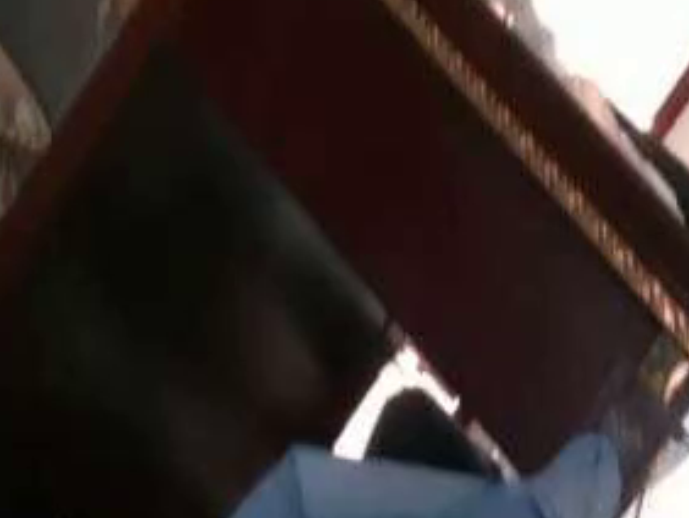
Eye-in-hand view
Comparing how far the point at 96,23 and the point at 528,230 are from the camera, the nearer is the point at 528,230.
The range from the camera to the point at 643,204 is 0.520 m.
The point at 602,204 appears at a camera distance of 0.535 m.
